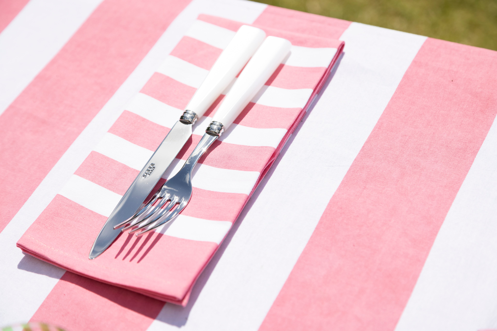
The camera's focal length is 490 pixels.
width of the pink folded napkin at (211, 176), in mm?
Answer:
109
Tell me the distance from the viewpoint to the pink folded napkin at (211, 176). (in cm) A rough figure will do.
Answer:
34
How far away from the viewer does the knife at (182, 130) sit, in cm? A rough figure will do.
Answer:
36
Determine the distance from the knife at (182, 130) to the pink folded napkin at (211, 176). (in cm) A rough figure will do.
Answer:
4
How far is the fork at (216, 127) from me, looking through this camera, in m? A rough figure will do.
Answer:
0.35
